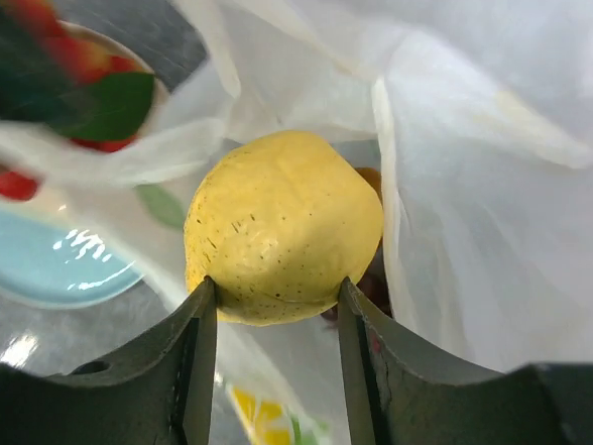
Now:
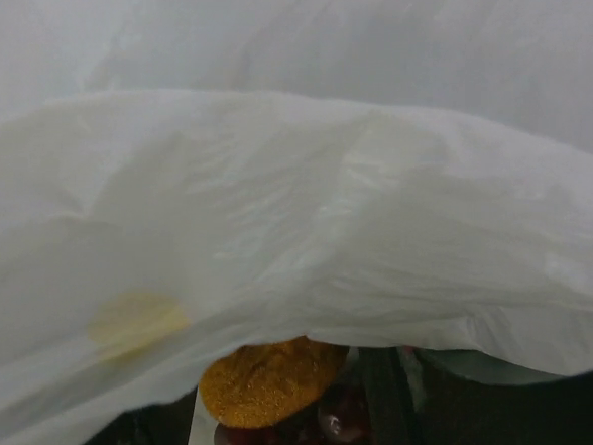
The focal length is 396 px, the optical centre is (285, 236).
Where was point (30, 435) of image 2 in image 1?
on the gripper
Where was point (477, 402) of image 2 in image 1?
on the gripper
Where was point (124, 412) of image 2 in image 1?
on the gripper
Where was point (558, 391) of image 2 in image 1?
on the gripper
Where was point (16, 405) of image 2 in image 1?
on the gripper
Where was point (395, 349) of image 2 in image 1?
on the gripper
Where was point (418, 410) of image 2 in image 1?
on the gripper
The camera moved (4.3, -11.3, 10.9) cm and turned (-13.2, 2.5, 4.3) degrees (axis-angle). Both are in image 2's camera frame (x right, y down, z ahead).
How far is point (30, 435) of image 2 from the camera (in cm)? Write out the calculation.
Same point in image 1: it moves with the camera, so can't triangulate
Depth: about 4.8 cm
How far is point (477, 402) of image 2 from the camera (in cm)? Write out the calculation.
Same point in image 1: it moves with the camera, so can't triangulate
Depth: about 5.1 cm
